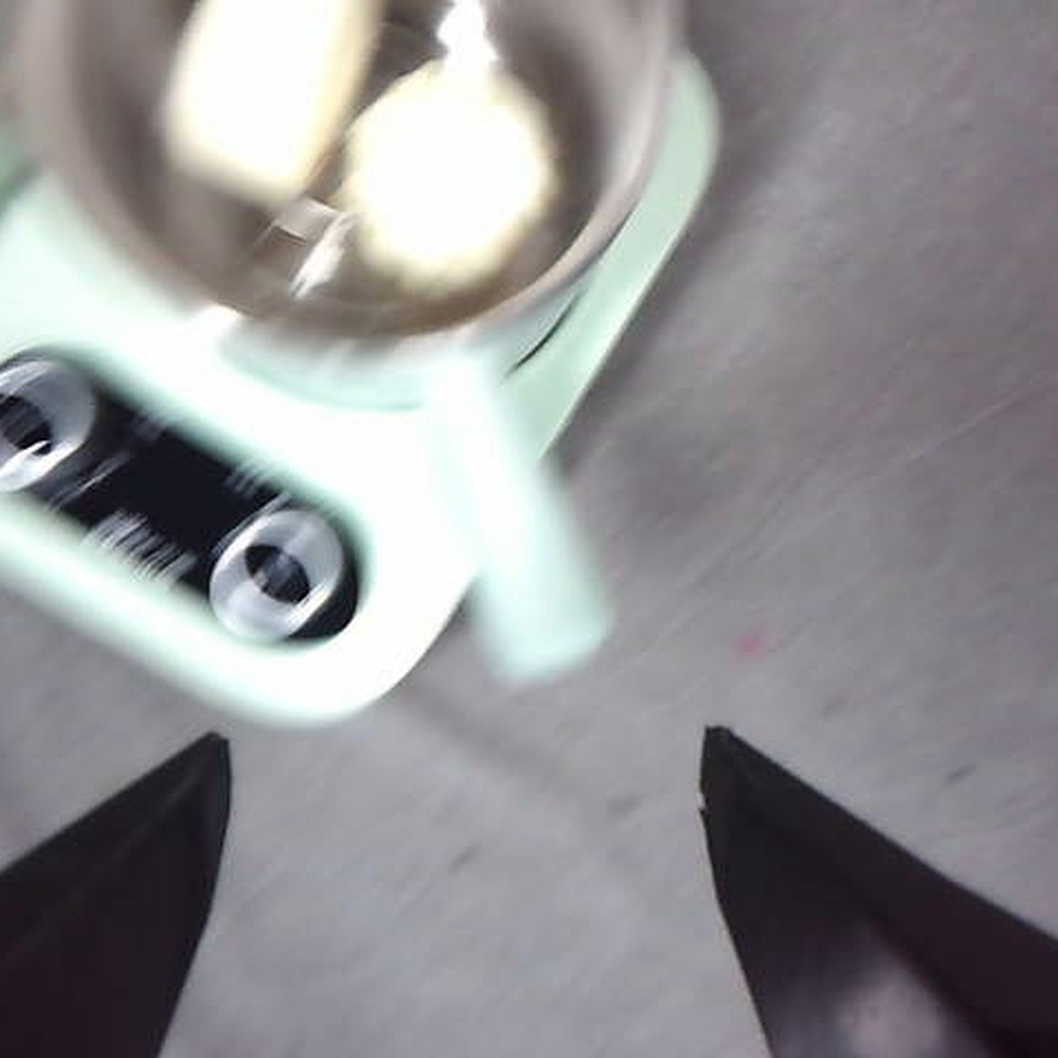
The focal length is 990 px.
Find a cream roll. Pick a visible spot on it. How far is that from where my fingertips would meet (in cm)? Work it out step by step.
Where the fingertips would meet: at (473, 764), depth ≈ 12.3 cm
Cream roll: at (261, 87), depth ≈ 25.1 cm
Forward = object depth − fingertip depth = 25.1 − 12.3 = 12.8 cm
Right of the fingertips ≈ -5.2 cm
Down from the fingertips ≈ -14.0 cm
Total distance = √(forward² + right² + down²) = √(12.8² + (-5.2)² + (-14.0)²) = 19.7 cm
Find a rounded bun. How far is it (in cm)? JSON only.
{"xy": [450, 177], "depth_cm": 25.4}
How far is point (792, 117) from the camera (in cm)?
38.2
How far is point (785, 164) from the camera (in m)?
0.382
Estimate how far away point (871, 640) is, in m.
0.374
